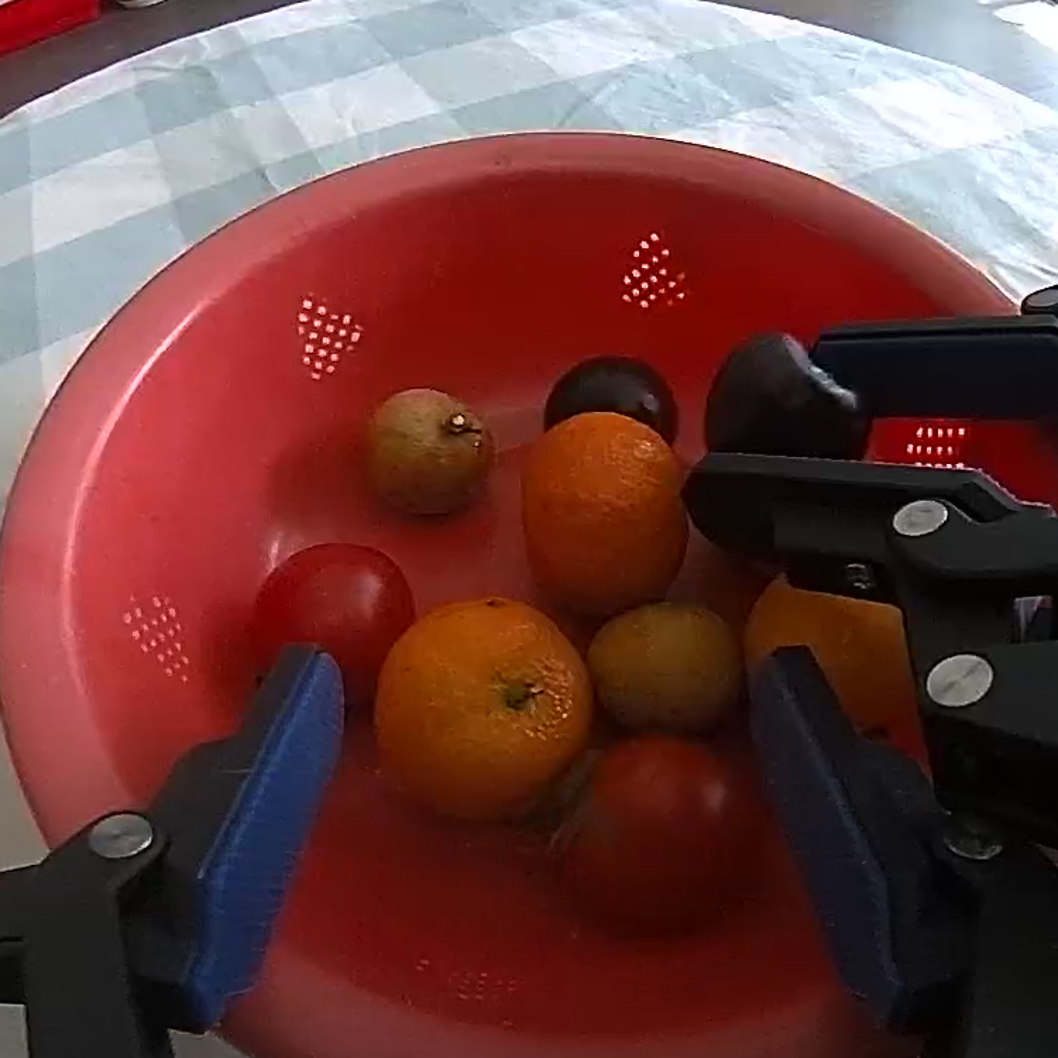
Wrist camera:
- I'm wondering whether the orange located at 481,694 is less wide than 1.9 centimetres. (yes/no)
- No.
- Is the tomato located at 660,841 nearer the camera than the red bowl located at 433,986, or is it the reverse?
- The red bowl.
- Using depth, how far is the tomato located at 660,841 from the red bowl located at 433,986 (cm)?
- Around 4.1 centimetres.
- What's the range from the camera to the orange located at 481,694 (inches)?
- Around 5.3 inches.
